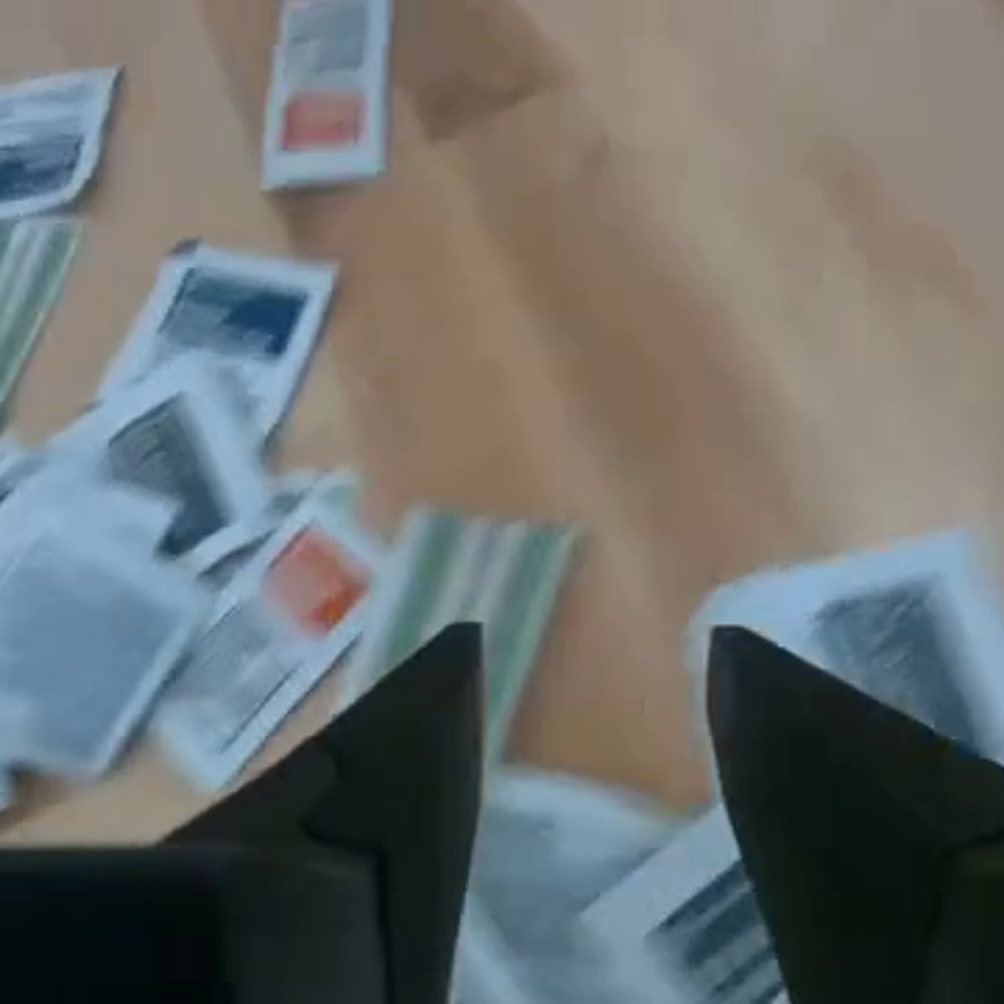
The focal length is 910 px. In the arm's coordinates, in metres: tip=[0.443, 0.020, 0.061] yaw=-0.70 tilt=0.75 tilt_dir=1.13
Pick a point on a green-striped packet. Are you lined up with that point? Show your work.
Green-striped packet: at (475, 570)
Spot straight below the gripper: (653, 726)
Gap right in the image ≈ -0.035 m
Gap up in the image ≈ 0.032 m
Image right, in the arm's axes = (cos(yaw), sin(yaw)) = (cos(-0.70), sin(-0.70)) = (0.765, -0.644)
Image up, in the arm's axes = (-sin(yaw), cos(yaw)) = (0.644, 0.765)
Move = gap right × image right + gap up × image up = -0.035 × (0.765, -0.644) + 0.032 × (0.644, 0.765) = (-0.006, 0.047) m
Target = tip + move = (0.443, 0.020) + (-0.006, 0.047) = (0.437, 0.067) m
Length of the move = √((-0.006)² + 0.047²) = 0.047 m
Lined up (within 0.02 m)? 0.047 ≥ 0.02, so no
